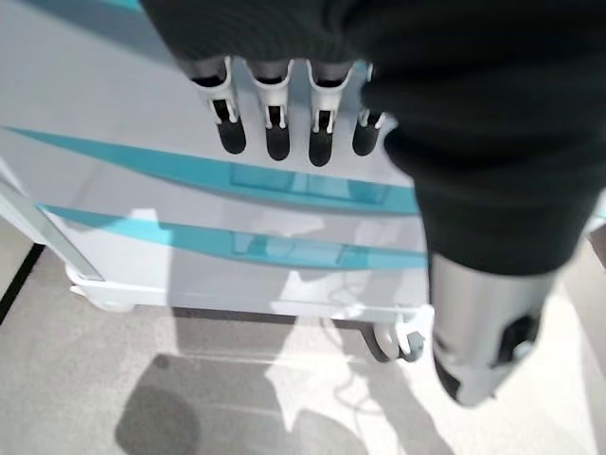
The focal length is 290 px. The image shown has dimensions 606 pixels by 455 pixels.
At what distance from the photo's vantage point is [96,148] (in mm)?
189

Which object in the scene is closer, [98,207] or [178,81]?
[178,81]

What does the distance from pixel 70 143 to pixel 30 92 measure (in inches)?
1.32

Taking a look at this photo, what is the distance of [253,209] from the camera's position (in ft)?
0.758

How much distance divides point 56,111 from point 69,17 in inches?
2.38

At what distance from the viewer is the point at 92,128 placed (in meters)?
0.177

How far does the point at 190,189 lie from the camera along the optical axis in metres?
0.215

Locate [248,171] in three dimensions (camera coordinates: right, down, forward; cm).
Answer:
(-3.4, -5.5, 19.7)

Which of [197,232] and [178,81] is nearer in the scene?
[178,81]

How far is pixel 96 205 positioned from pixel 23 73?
106mm

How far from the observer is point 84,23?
0.427 feet

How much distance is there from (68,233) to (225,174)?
187 mm

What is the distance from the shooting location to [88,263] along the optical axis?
1.057 ft

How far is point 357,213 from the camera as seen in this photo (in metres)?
0.228

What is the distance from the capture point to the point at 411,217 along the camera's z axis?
22.9cm

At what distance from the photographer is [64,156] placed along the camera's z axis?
19.7 cm

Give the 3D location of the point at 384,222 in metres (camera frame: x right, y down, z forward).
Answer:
(0.071, -0.025, 0.236)

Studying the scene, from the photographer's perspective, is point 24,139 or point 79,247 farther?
point 79,247

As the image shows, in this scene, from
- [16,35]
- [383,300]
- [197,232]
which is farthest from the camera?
[383,300]

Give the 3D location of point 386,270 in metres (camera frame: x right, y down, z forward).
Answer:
(0.092, 0.019, 0.302)

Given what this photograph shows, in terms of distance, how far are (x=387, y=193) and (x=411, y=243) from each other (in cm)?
7.1

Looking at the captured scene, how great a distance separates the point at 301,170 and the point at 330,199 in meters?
0.035

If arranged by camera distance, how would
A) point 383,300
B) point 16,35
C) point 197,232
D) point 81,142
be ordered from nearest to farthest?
point 16,35
point 81,142
point 197,232
point 383,300
